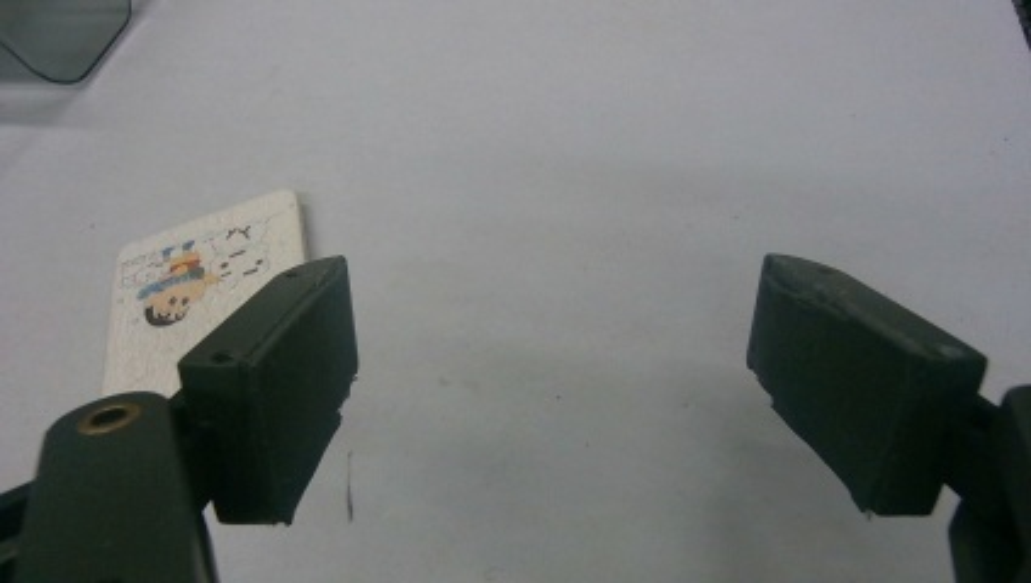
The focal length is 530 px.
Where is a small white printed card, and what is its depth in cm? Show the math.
Position in the image: (190, 273)
Edge pixels: (104, 366), (274, 192)
Span in the image = sqrt((274 - 104)**2 + (366 - 192)**2) = 243 px
Real span ~ 6.5 cm
Depth = focal length * real span / span in the image = 530 * 6.5 / 243 = 14.2 cm
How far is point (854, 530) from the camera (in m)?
0.103
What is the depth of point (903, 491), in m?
0.068
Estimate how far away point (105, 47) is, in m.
0.220
